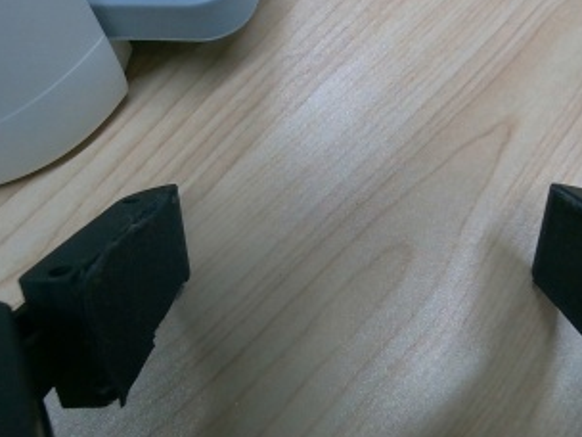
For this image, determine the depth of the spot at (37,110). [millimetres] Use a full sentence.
From the viewpoint of this photo, the spot at (37,110) is 102 millimetres away.

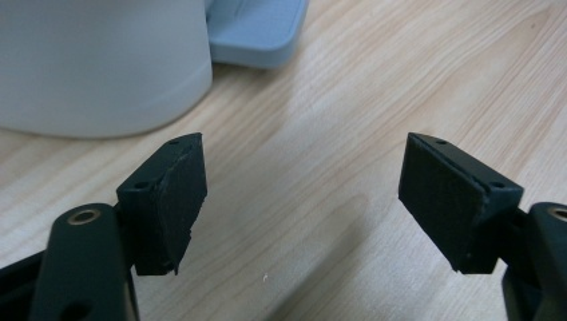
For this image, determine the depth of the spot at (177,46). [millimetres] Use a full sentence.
From the viewpoint of this photo, the spot at (177,46) is 104 millimetres away.

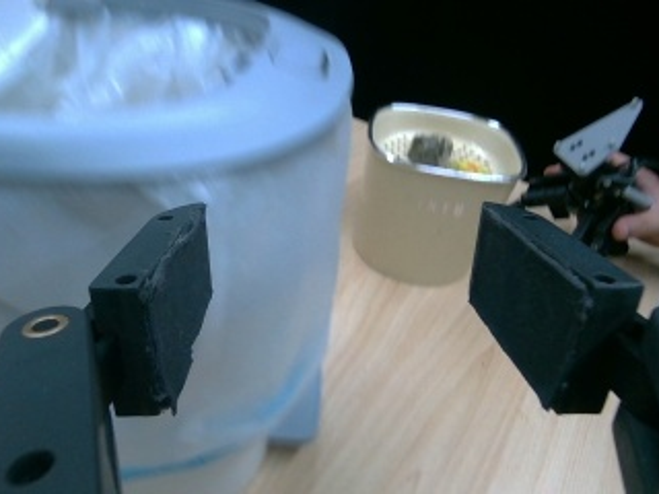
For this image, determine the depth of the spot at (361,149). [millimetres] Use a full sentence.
From the viewpoint of this photo, the spot at (361,149) is 676 millimetres away.

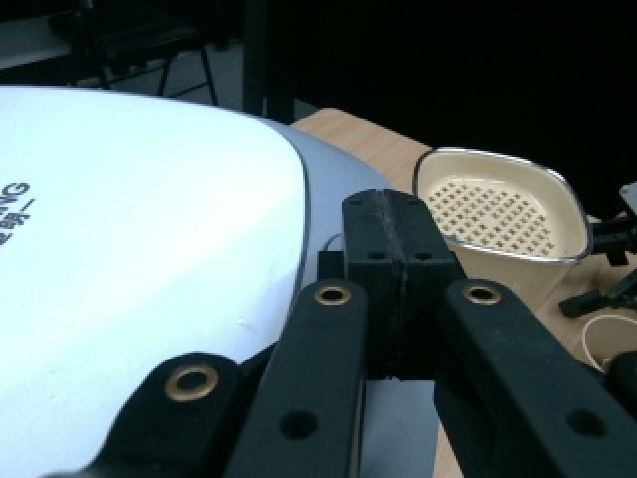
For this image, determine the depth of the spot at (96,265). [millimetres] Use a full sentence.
From the viewpoint of this photo, the spot at (96,265) is 112 millimetres away.

